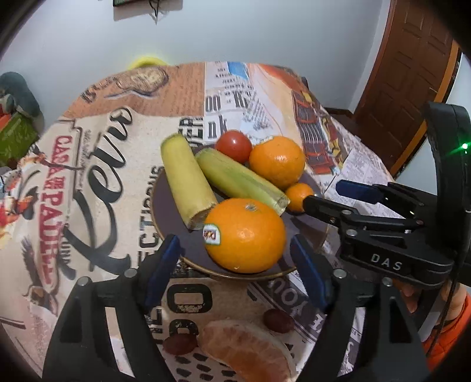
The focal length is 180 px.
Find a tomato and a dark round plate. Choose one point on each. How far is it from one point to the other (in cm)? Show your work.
Tomato: pixel (232, 143), depth ~ 21.0 cm
Dark round plate: pixel (167, 220), depth ~ 15.4 cm
Offset across the image ~ 10.1 cm
Depth offset = 21.0 - 15.4 = 5.6 cm
Distance = sqrt(offset across the image**2 + depth offset**2) = sqrt(10.1**2 + 5.6**2) = 11.5 cm
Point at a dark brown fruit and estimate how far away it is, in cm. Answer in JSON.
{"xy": [277, 320], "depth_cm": 11.5}
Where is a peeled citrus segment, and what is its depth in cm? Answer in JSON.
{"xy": [231, 344], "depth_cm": 9.8}
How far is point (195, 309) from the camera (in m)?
0.125
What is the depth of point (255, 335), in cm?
10.0
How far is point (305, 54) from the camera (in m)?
1.087
